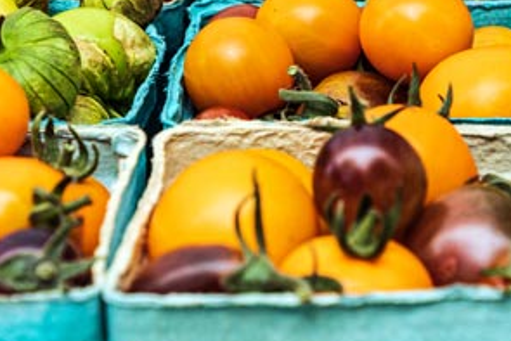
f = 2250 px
Query: How long is the orange cherry tomato at 232,206 in reality? Give it in cm.
Result: 4.0
